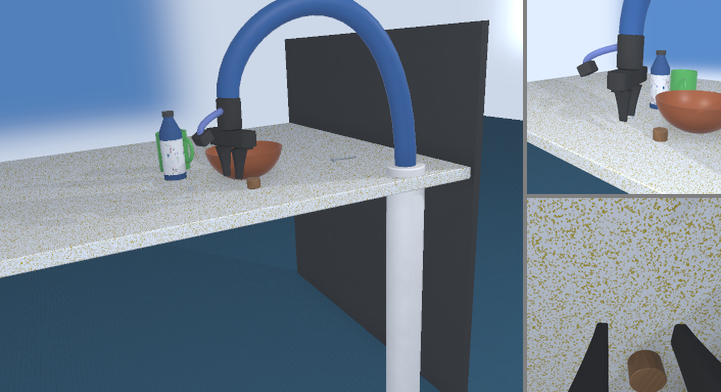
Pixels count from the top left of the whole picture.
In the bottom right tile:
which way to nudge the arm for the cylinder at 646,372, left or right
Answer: Right.
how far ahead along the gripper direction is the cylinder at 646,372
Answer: 0.7 inches.
